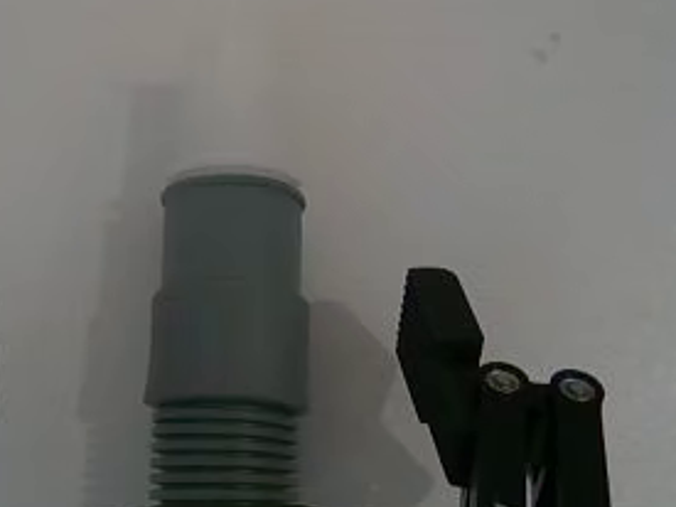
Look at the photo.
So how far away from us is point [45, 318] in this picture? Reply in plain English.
The scene depth at point [45, 318] is 0.175 metres.

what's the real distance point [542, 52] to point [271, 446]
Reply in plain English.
The straight-line distance between point [542, 52] and point [271, 446] is 0.093 metres.

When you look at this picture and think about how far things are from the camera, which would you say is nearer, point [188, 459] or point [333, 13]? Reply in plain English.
Of point [188, 459] and point [333, 13], the camera is closer to point [188, 459].

